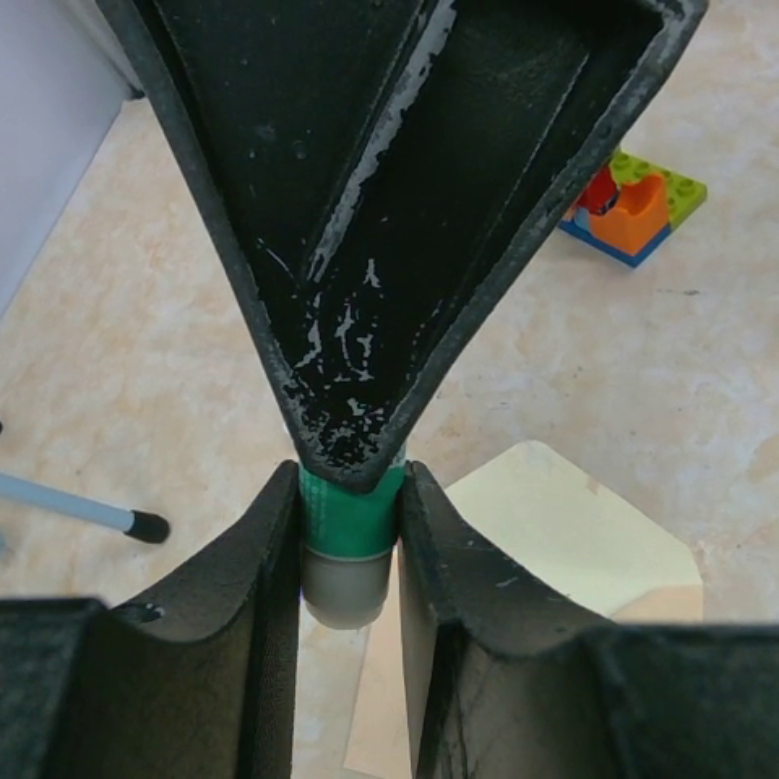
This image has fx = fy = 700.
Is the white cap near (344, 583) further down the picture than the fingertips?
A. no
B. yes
B
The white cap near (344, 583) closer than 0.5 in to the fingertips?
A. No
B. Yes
A
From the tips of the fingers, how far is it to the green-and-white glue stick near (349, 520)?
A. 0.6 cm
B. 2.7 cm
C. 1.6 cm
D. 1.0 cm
B
